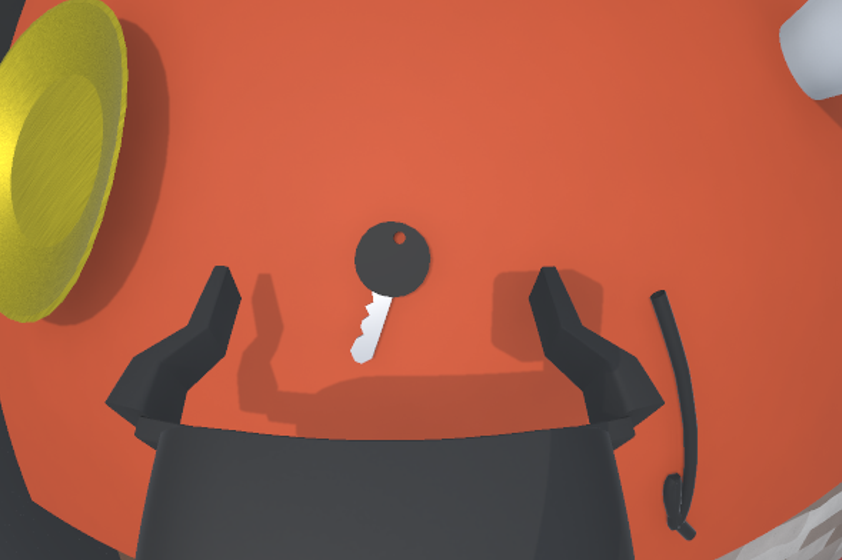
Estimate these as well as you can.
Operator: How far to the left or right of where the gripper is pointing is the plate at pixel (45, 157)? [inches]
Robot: Left: 7.0 in
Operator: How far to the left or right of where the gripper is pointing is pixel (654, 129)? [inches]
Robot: Right: 4.0 in
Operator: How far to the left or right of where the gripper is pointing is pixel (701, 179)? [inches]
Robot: Right: 4.9 in
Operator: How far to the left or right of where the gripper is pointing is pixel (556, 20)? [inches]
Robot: Right: 2.6 in
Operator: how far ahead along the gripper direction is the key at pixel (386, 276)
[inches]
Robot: 0.3 in
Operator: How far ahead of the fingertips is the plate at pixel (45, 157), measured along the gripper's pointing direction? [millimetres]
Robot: 60 mm
